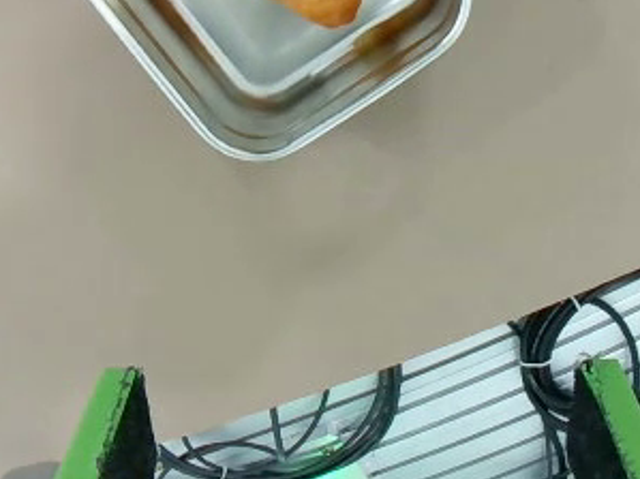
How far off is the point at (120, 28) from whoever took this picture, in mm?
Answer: Approximately 299 millimeters.
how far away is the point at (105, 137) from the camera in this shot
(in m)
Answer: 0.372 meters or so.
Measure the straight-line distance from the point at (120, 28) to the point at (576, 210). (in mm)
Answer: Around 245 millimeters, point to point.
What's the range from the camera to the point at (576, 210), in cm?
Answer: Somewhere near 39.1 centimeters.
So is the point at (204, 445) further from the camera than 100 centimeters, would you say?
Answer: No.
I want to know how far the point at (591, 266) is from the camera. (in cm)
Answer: The depth is 40.8 centimeters.
